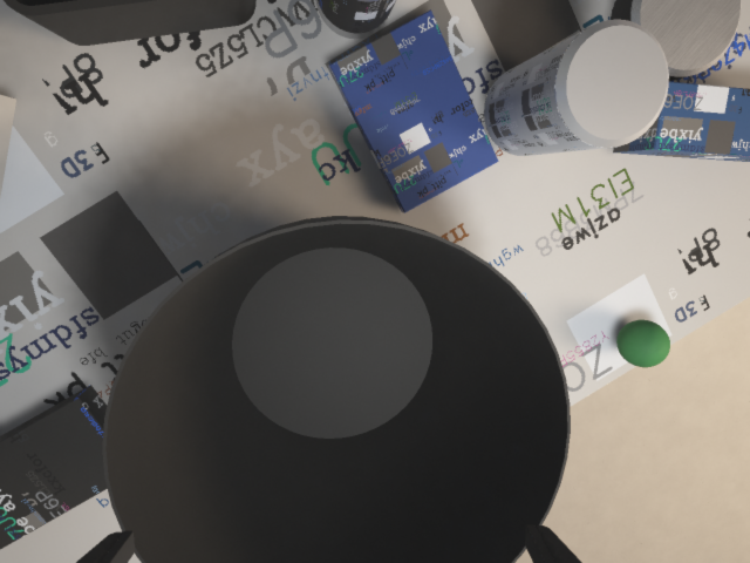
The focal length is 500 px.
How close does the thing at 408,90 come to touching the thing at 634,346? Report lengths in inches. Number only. 7.0
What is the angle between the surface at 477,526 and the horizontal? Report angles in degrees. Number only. 87
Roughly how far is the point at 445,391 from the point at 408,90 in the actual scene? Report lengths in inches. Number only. 9.0
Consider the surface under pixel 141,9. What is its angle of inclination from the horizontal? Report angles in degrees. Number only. 90
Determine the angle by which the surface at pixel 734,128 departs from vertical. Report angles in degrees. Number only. 90
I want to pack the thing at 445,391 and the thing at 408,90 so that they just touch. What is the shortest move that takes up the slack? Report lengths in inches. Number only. 1.2
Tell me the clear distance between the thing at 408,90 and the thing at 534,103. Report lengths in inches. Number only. 0.2
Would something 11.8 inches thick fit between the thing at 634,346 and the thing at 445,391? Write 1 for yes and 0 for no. 0
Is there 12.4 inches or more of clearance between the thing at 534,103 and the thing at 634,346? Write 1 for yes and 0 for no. 0
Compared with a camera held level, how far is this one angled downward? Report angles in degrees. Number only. 76
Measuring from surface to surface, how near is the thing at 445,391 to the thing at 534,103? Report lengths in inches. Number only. 3.5
